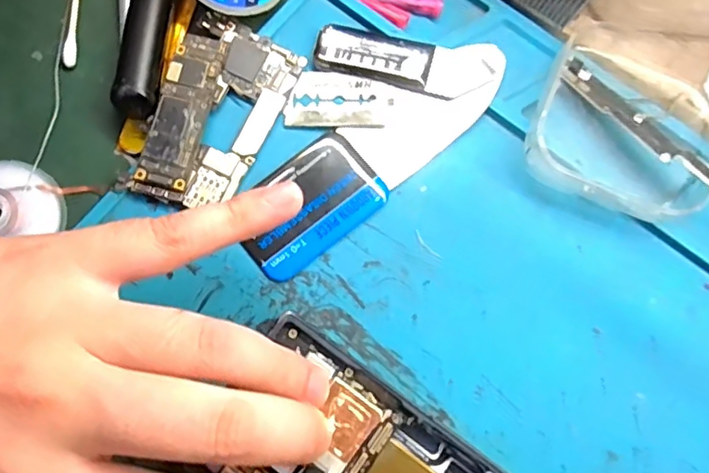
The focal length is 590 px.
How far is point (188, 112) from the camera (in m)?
0.217
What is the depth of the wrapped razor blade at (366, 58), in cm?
22.7
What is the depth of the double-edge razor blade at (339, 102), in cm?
22.6
